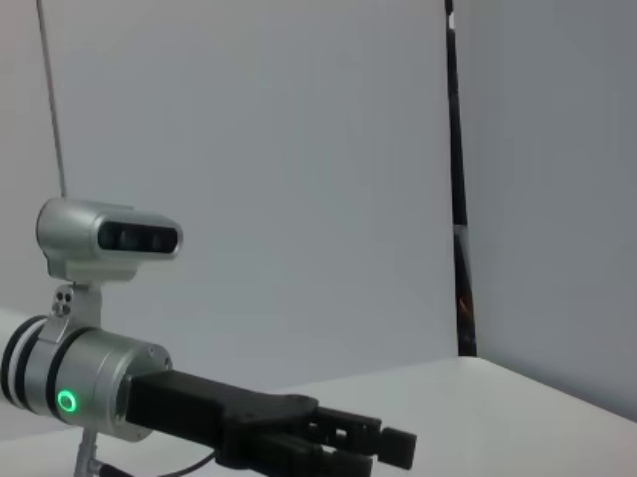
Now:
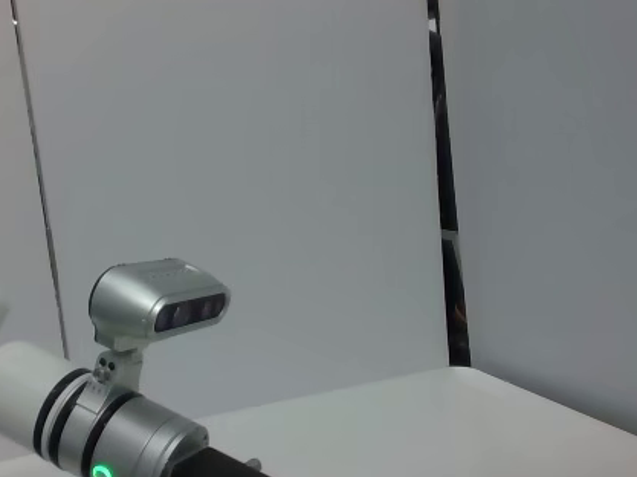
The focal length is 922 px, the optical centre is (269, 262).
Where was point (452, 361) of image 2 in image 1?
[460, 352]
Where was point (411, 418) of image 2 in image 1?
[419, 407]
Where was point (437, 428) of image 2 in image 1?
[445, 418]
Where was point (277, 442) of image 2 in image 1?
hidden
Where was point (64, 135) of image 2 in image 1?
[84, 122]
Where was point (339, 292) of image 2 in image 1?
[350, 283]
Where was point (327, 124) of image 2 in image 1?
[342, 117]
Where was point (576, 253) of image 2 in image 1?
[585, 248]
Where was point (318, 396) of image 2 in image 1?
[327, 385]
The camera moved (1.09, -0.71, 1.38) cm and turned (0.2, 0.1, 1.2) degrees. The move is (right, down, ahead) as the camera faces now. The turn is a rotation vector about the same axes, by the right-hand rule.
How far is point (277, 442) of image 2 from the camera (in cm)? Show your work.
Same point in image 1: hidden, so can't triangulate
Depth ≈ 82.5 cm
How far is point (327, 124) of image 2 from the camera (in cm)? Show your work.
Same point in image 1: (342, 117)
Lens distortion: small
With the camera's turn undone = (342, 117) rotated by (-0.2, -0.1, -1.2) degrees = (337, 119)
Shift in x = 337 - 327 = 10 px
Pixels from centre = 337 - 269 = 68 px
Depth = (focal length × move right - pixels from centre × move ahead) / shift = (922 × 1.09 - 68 × 1.38) / 10 = (1004.98 - 93.84) / 10 = 911.14 / 10 = 91.1 cm
